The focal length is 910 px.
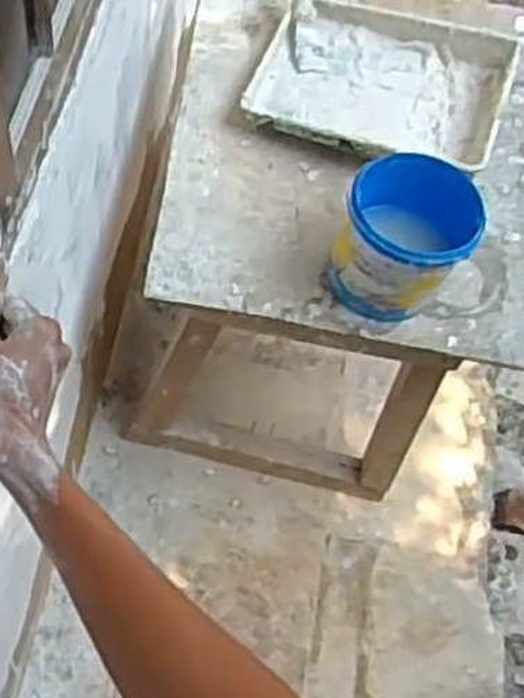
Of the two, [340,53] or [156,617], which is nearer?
[156,617]

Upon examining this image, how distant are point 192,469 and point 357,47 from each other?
754mm

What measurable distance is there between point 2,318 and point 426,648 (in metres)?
1.22

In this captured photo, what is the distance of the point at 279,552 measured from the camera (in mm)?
1639

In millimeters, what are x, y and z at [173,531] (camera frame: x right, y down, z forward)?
(-160, 323, 1611)

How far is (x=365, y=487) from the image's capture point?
166.5 centimetres

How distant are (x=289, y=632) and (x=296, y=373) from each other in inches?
19.15

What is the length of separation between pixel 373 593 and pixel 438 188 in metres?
0.75

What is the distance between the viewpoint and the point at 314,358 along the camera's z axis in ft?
5.98

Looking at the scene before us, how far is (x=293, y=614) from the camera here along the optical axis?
1588 millimetres

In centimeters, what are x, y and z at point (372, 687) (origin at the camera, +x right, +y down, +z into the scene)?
(17.4, 55.5, 153.9)

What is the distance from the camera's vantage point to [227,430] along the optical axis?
1.65 meters

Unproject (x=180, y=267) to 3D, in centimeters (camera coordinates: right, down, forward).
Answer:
(-11.4, -11.1, 124.7)

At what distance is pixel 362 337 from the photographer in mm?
1264

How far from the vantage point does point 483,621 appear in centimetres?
162.6

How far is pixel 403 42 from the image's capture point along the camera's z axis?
1.50 m

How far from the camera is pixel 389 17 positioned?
150.9 centimetres

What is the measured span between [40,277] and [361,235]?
40.3cm

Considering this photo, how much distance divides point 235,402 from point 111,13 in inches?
30.47
